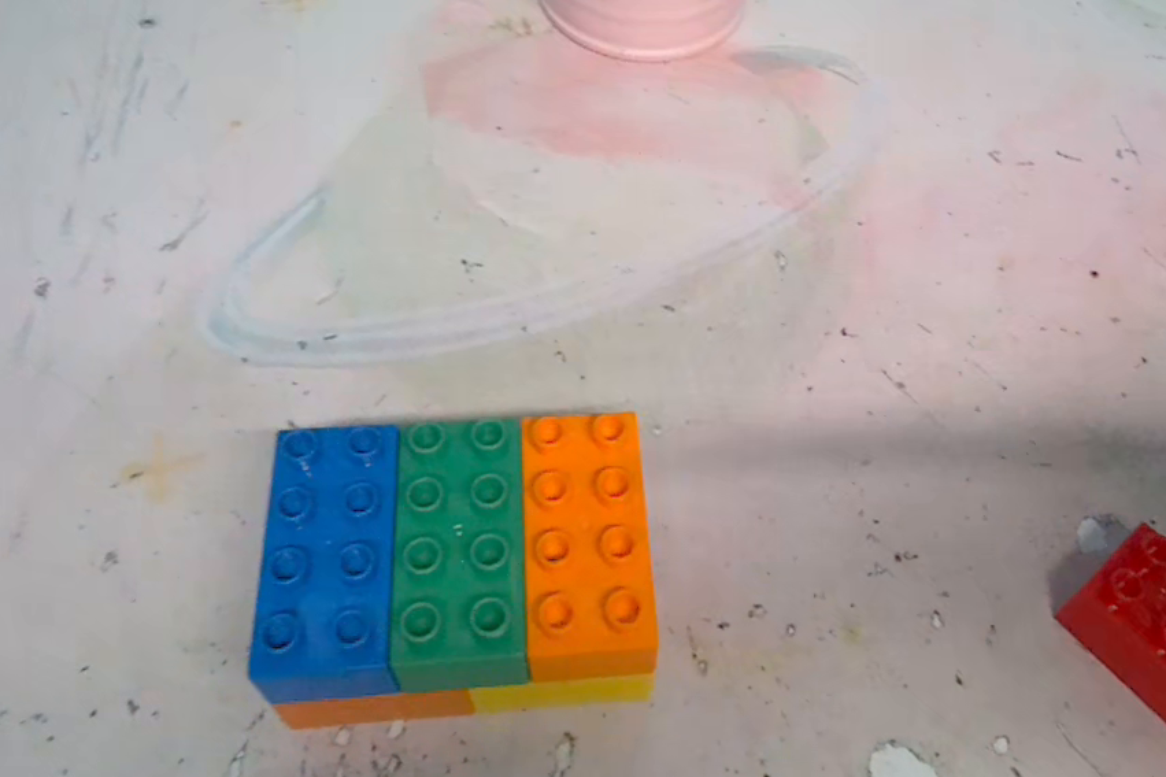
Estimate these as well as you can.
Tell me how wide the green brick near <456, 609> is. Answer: 3.1 centimetres.
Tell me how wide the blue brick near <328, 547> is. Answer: 3.2 centimetres.
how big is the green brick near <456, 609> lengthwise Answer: 6.4 centimetres.
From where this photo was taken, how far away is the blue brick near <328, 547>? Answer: 22.8 centimetres.
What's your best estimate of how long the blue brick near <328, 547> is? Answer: 6.4 centimetres.
